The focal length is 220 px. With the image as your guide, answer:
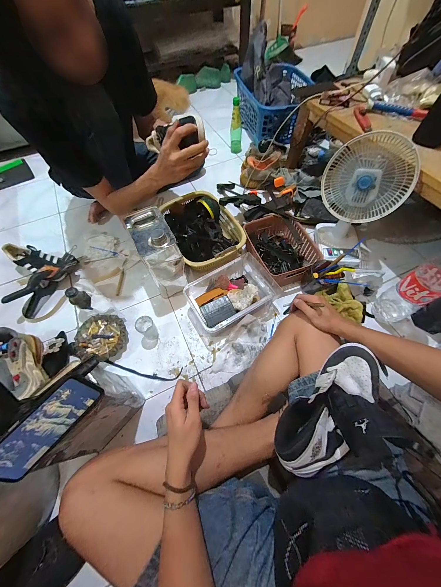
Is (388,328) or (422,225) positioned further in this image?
(422,225)

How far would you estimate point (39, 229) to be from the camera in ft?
3.03

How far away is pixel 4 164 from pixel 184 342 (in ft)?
4.25

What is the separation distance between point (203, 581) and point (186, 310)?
55.2 centimetres

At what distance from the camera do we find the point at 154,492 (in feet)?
1.25

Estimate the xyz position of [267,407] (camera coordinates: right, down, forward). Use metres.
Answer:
(0.108, 0.261, 0.501)

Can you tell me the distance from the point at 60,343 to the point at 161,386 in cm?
32.3

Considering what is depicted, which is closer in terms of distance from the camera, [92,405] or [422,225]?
[92,405]

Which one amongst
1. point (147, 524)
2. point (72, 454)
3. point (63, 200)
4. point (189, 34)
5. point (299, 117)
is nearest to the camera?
point (147, 524)

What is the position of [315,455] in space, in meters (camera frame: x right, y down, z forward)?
(0.158, 0.269, 0.365)

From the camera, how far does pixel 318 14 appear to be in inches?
66.26

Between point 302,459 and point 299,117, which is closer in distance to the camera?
point 302,459

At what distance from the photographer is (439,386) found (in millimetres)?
341

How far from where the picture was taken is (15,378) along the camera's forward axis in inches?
20.81

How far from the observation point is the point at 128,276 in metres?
0.80

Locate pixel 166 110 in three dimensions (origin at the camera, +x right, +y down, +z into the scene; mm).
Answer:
(-275, -929, 1109)

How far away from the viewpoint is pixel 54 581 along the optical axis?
44.4cm

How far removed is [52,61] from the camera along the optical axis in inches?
15.01

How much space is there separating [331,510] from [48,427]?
44.1 cm

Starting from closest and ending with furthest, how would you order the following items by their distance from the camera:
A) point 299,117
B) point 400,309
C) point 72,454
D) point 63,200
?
point 72,454
point 400,309
point 299,117
point 63,200

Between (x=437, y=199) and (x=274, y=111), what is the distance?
0.81 meters

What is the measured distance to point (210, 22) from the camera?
146.4cm

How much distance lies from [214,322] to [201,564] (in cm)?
43.5
